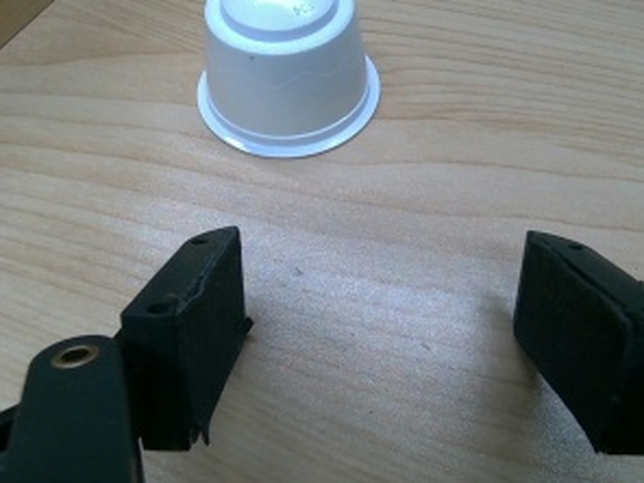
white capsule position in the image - (283, 62)
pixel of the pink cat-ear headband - no pink cat-ear headband in this image
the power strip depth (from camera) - no power strip in view
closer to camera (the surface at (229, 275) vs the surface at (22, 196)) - the surface at (229, 275)
